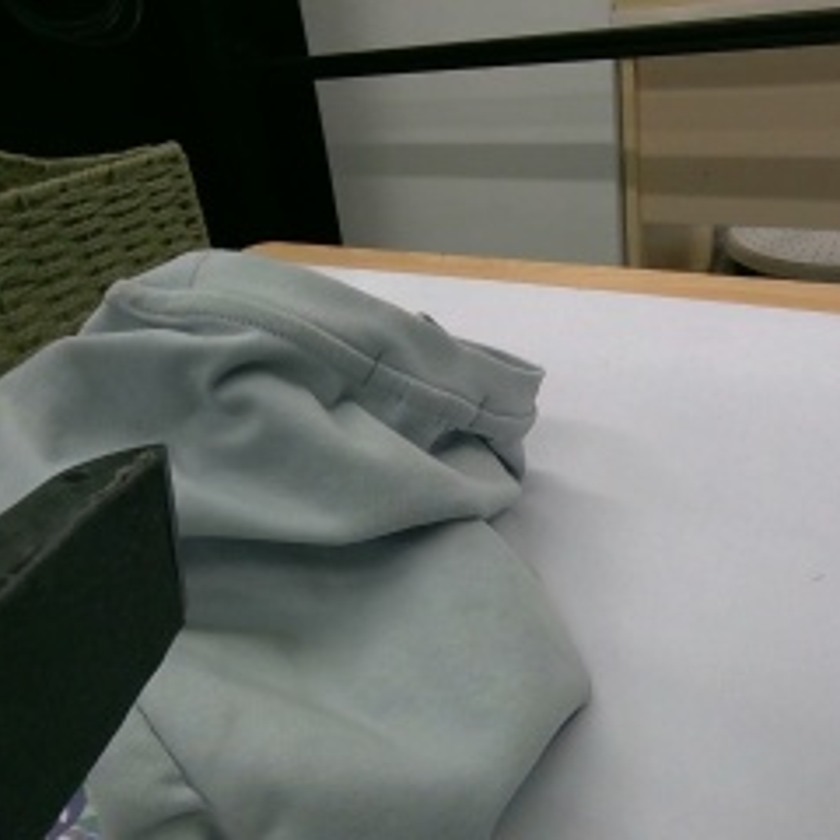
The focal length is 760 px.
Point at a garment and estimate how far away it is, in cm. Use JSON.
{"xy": [369, 687], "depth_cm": 21.5}
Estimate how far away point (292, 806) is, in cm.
18.1
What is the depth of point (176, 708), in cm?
19.0
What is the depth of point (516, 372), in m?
0.29
